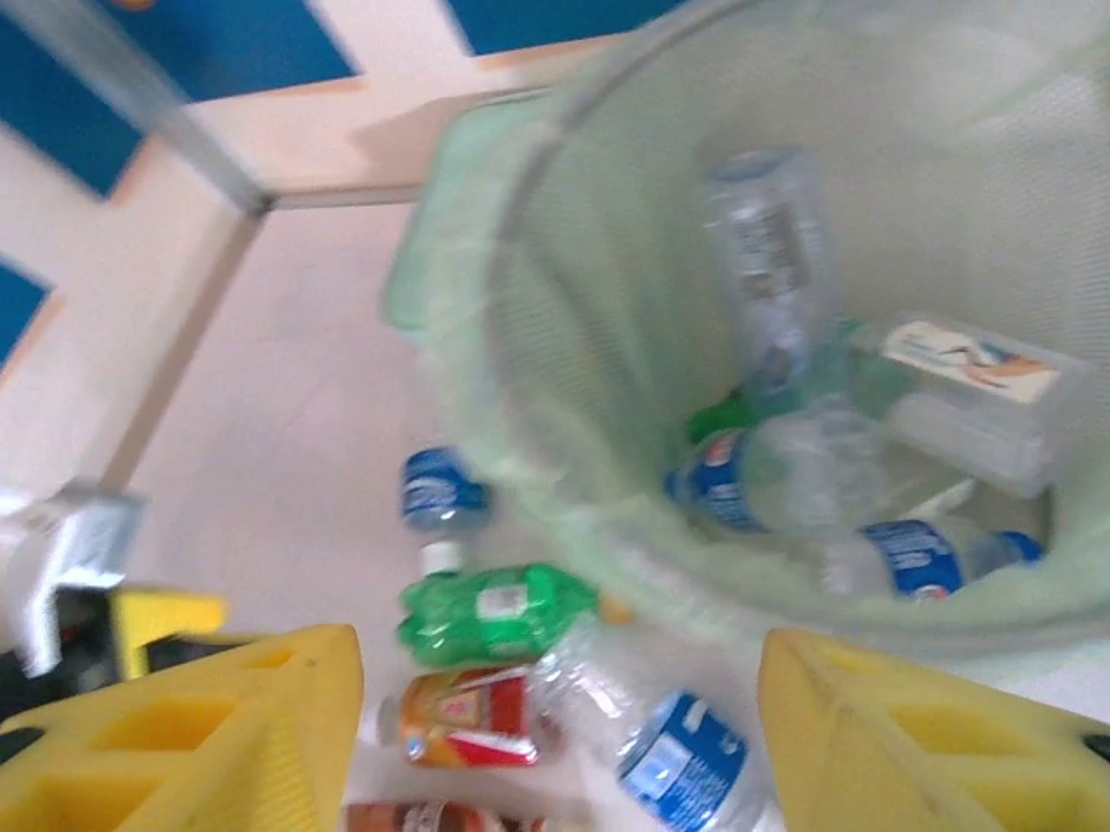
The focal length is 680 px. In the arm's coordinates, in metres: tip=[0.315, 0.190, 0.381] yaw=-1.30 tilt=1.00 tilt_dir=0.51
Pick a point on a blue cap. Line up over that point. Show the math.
Blue cap: pixel (1027, 546)
Going straight down, the gripper lands at: (770, 753)
Gap right in the picture: about 0.151 m
Gap up in the picture: about 0.099 m
Picture right, in the arm's axes = (cos(yaw), sin(yaw)) = (cos(-1.30), sin(-1.30)) = (0.267, -0.964)
Picture up, in the arm's axes = (-sin(yaw), cos(yaw)) = (0.964, 0.267)
Move = gap right * picture right + gap up * picture up = 0.151 * (0.267, -0.964) + 0.099 * (0.964, 0.267) = (0.136, -0.119) m
Goal = tip + move = (0.315, 0.190) + (0.136, -0.119) = (0.451, 0.071) m
Distance to move = sqrt(0.136^2 + (-0.119)^2) = 0.181 m
Lined up before moving (within 0.02 m)? 0.181 >= 0.02, so no
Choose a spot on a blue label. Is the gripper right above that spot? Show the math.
Blue label: pixel (684, 772)
Going straight down, the gripper lands at: (770, 753)
Gap right in the picture: about -0.039 m
Gap up in the picture: about -0.011 m
Picture right, in the arm's axes = (cos(yaw), sin(yaw)) = (cos(-1.30), sin(-1.30)) = (0.267, -0.964)
Picture up, in the arm's axes = (-sin(yaw), cos(yaw)) = (0.964, 0.267)
Move = gap right * picture right + gap up * picture up = -0.039 * (0.267, -0.964) + (-0.011) * (0.964, 0.267) = (-0.021, 0.035) m
Goal = tip + move = (0.315, 0.190) + (-0.021, 0.035) = (0.294, 0.225) m
Distance to move = sqrt((-0.021)^2 + 0.035^2) = 0.041 m
Lined up (within 0.02 m)? 0.041 >= 0.02, so no
